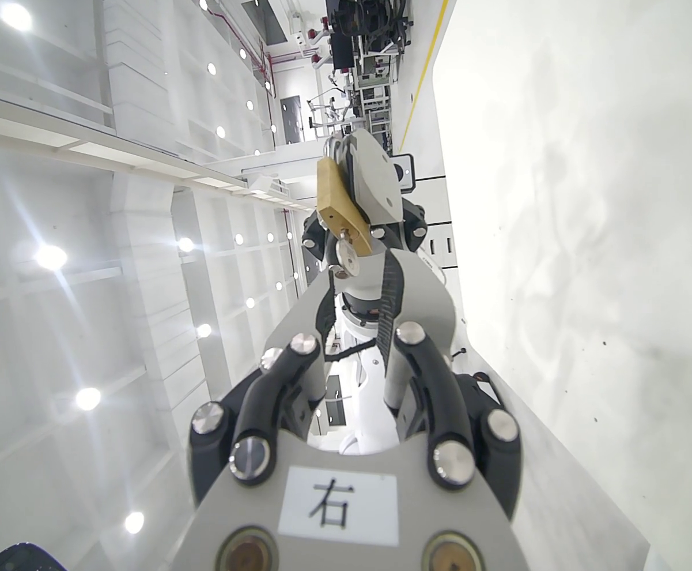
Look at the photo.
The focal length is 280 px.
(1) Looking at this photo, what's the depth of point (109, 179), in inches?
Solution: About 127.5 inches.
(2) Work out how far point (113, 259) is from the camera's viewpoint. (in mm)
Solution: About 3349 millimeters.
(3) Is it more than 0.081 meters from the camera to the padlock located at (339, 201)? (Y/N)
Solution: Y.
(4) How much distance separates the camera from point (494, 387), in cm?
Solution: About 193.6 centimeters.
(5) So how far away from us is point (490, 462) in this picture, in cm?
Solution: About 7.5 centimeters.
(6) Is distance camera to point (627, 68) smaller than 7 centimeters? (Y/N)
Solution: N.
